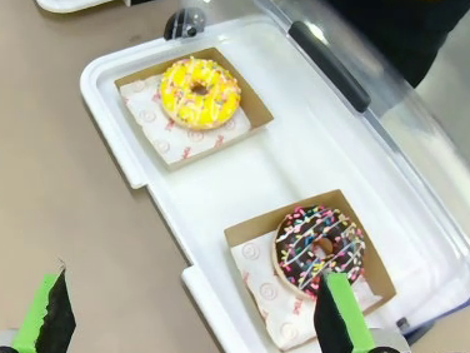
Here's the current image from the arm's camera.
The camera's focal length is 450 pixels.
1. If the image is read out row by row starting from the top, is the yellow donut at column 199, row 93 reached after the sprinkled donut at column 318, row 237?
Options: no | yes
no
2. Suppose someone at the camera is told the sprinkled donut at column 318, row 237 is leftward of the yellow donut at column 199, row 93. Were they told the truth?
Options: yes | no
no
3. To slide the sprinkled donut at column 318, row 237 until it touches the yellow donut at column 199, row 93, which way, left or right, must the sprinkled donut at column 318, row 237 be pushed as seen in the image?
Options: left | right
left
